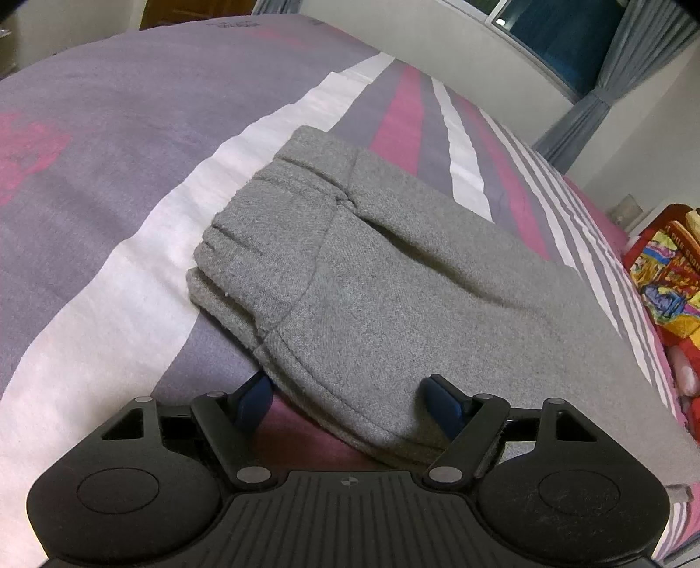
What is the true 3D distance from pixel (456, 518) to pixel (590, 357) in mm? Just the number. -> 254
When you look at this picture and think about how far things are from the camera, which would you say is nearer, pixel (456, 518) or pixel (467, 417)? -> pixel (456, 518)
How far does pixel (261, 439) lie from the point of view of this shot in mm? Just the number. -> 108
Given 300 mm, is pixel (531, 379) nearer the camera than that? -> yep
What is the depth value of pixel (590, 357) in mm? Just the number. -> 220
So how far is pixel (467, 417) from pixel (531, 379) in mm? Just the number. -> 101
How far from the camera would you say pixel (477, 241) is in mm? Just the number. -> 216
